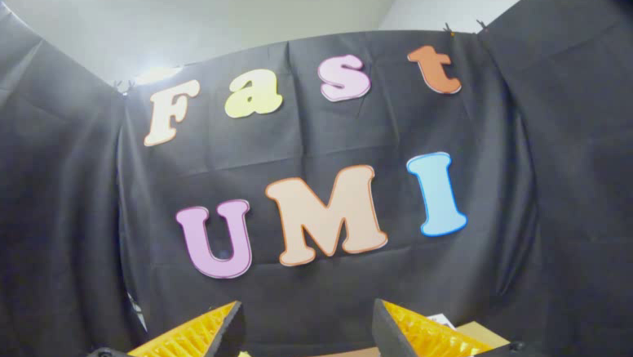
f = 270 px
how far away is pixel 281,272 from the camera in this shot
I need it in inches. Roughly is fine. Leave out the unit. 33
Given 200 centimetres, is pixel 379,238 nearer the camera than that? yes
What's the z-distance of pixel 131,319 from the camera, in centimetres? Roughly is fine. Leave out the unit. 75
